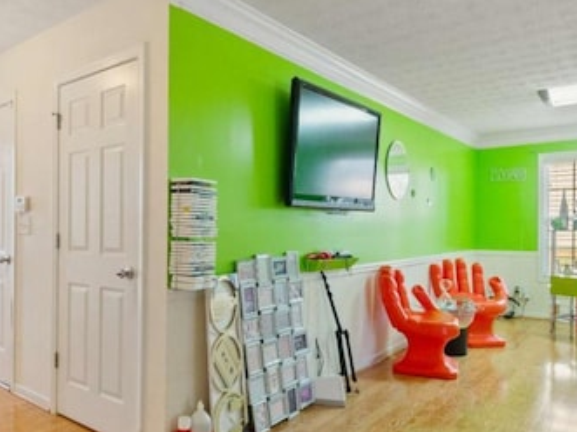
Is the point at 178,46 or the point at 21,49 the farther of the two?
the point at 21,49

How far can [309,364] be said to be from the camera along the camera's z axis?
12.2 ft

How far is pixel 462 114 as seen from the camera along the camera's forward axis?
6.10 metres

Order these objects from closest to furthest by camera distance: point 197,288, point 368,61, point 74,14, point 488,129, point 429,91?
1. point 197,288
2. point 74,14
3. point 368,61
4. point 429,91
5. point 488,129

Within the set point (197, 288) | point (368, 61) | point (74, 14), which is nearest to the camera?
point (197, 288)

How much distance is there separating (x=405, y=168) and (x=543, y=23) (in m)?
2.00

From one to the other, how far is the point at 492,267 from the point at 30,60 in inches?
246

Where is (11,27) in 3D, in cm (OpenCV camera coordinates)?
(-181, -124, 321)

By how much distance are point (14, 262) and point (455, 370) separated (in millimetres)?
3584

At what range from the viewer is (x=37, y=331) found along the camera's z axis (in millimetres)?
3314

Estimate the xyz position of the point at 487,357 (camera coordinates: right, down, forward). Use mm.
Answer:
(1787, 1301, 5082)

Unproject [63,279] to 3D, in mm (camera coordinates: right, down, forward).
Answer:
(-1412, 399, 3128)

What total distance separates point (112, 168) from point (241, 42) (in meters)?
1.09

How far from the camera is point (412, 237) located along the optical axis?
5559 mm

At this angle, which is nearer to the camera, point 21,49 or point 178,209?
point 178,209

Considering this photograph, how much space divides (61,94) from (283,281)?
1.86 m

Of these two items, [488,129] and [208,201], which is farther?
[488,129]

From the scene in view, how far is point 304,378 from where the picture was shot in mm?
3530

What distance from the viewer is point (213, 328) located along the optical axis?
2.85m

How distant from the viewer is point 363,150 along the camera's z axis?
4.32 metres

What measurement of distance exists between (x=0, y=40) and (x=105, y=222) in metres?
1.68

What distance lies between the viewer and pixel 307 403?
3.54 meters

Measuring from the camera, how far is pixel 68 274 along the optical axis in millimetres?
3097
